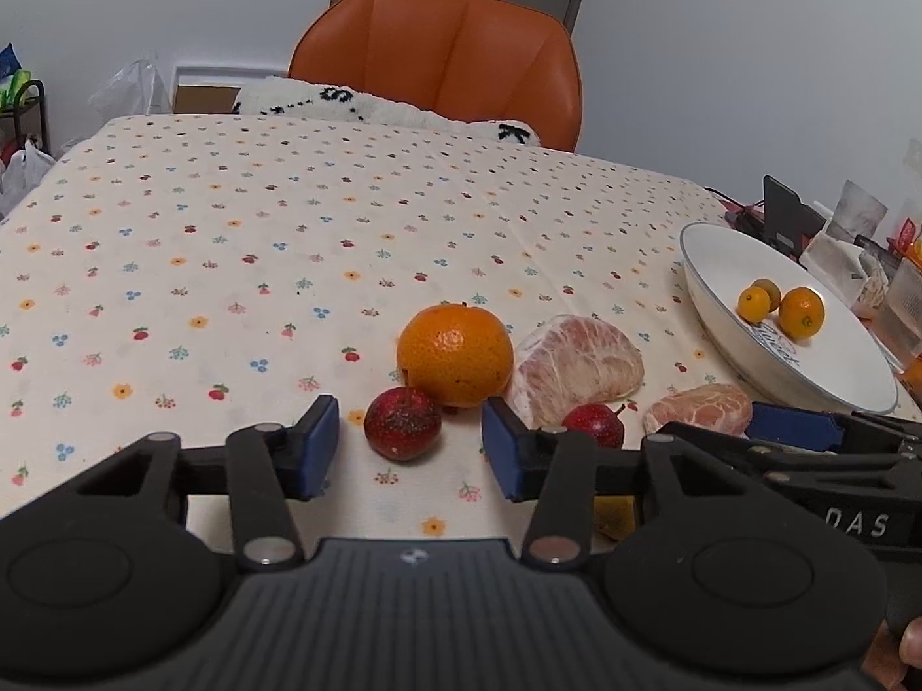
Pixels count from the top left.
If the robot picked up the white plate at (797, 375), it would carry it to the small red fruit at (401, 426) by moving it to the left in the frame.
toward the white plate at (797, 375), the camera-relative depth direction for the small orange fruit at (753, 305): closer
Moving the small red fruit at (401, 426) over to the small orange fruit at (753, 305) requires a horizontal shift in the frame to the right.
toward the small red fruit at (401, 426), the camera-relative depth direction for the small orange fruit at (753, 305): closer
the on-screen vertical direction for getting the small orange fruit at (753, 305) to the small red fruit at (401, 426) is down
